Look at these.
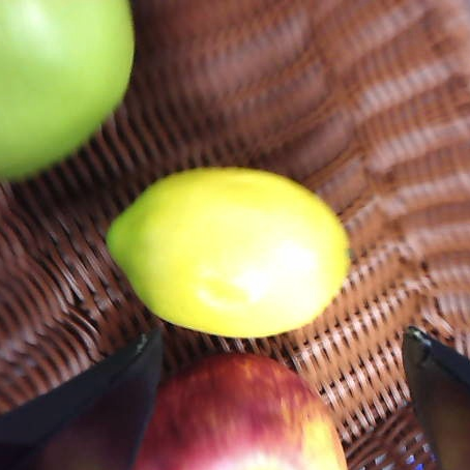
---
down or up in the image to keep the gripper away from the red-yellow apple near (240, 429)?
up
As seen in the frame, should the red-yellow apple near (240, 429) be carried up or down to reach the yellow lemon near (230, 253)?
up
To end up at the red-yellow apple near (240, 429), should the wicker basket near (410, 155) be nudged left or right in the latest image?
left
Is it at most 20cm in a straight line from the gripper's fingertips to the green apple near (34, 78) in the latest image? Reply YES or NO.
YES.
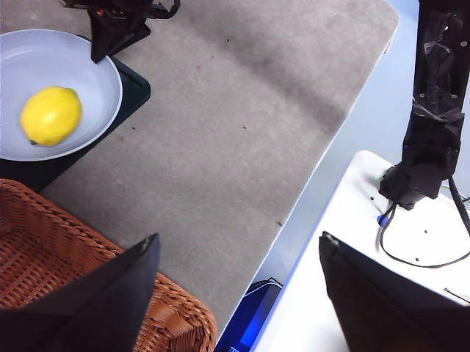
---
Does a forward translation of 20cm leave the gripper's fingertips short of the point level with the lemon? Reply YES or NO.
YES.
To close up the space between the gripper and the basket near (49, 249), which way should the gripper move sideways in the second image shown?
left
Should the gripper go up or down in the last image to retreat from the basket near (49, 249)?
up
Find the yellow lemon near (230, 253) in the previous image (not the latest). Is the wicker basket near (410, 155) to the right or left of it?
right
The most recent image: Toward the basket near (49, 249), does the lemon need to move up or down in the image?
down
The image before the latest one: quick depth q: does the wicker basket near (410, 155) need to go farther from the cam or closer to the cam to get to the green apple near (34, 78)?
closer
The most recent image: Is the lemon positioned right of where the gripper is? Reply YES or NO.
NO.
